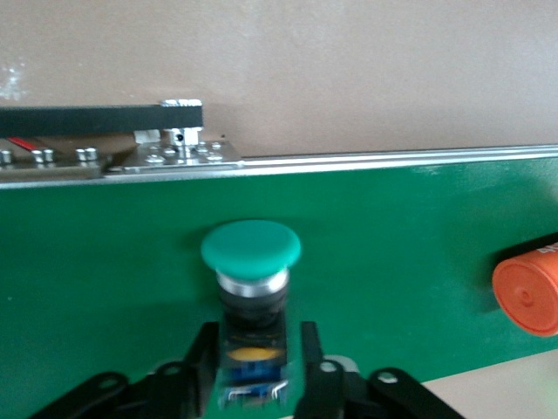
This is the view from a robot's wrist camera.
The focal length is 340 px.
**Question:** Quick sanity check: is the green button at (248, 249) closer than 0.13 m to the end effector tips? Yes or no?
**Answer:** Yes

